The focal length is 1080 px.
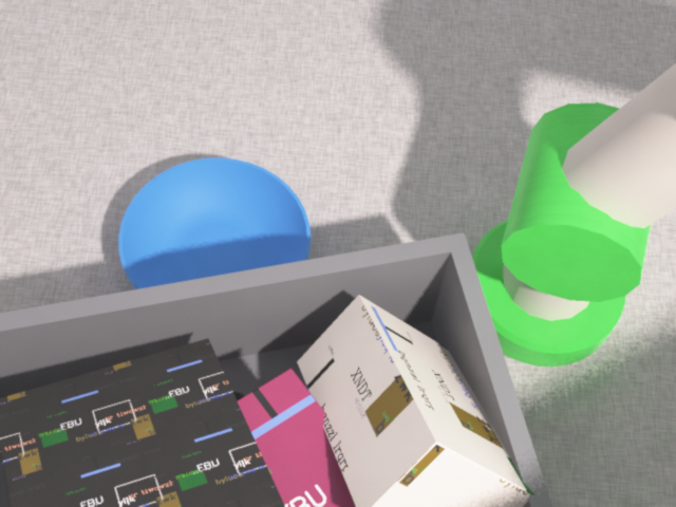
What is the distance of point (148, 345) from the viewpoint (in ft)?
2.658

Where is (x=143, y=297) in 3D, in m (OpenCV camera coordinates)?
(-0.137, 0.031, 0.757)

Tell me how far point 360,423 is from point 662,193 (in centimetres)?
24.3

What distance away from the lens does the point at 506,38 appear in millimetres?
1044

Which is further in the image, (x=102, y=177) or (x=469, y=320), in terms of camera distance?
(x=102, y=177)

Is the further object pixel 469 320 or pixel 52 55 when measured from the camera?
pixel 52 55

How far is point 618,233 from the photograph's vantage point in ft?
2.342

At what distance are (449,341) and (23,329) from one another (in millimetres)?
318

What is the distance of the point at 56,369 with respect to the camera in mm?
810

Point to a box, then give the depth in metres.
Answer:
[405, 417], 0.678 metres

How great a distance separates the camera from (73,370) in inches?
32.19

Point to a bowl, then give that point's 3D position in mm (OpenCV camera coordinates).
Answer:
(211, 223), at (-108, -26, 923)

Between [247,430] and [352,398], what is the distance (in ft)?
0.245

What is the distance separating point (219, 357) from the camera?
85.7 cm

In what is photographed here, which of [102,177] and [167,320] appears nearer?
[167,320]

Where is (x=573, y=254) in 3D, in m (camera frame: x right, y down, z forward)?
(0.161, 0.000, 0.738)

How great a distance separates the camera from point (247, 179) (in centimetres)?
91.8

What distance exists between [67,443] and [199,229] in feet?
0.877

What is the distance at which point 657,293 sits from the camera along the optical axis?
3.003 ft
